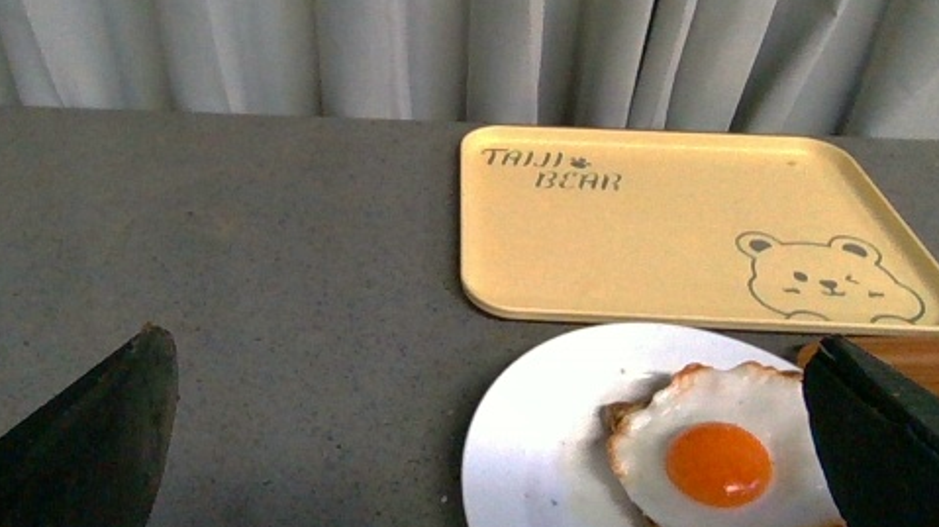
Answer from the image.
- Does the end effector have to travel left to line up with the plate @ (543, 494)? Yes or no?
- no
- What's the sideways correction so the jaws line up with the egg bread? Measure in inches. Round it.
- right: 5 in
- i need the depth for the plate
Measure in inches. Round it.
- 14 in
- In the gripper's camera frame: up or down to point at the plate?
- down
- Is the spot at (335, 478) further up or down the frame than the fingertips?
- down
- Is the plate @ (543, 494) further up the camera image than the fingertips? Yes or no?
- no
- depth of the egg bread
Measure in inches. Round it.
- 13 in
